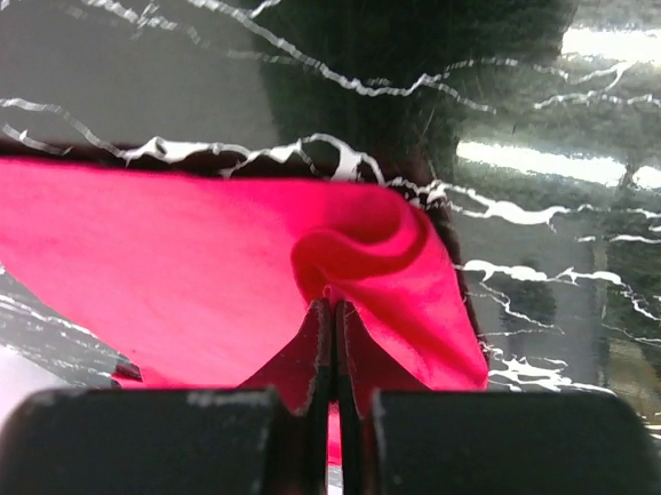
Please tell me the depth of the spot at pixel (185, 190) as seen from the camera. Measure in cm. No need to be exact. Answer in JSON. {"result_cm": 17}
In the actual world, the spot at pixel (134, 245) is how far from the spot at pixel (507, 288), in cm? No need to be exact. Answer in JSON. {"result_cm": 18}
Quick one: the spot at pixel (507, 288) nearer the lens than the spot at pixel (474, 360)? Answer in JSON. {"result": true}
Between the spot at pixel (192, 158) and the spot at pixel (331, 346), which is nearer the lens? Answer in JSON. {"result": "spot at pixel (331, 346)"}
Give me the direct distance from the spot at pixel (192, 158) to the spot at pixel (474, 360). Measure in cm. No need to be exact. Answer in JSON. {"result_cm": 16}
